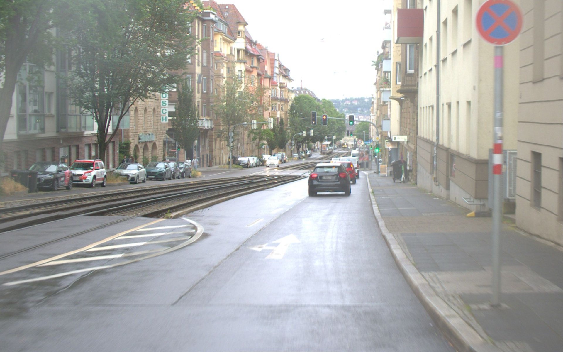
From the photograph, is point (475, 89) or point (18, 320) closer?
point (18, 320)

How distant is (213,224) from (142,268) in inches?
326

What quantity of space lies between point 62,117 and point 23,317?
57.3m

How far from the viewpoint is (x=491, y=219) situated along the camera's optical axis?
21.4m

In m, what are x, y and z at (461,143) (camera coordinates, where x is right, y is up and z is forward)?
(5.52, 0.86, 30.46)

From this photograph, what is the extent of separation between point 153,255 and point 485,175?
431 inches

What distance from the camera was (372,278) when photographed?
1191cm

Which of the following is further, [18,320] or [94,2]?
[94,2]

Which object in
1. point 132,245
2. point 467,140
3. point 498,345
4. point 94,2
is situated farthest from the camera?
point 94,2

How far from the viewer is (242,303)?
973cm

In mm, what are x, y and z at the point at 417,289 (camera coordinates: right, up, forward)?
(1480, -1246, 10769)

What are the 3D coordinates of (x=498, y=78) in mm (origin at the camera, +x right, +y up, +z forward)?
(5098, 2178, 23368)

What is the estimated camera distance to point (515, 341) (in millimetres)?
7690

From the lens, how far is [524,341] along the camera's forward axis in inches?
299

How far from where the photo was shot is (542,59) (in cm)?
1709

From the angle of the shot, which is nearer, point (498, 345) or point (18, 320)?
point (498, 345)

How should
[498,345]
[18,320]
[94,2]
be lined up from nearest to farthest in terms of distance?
1. [498,345]
2. [18,320]
3. [94,2]

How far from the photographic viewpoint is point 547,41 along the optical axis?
17.0m

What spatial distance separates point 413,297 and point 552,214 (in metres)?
6.43

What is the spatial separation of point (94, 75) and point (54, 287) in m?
51.7

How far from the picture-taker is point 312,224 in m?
21.5

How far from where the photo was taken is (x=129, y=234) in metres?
18.5

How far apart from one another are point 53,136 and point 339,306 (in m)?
55.4
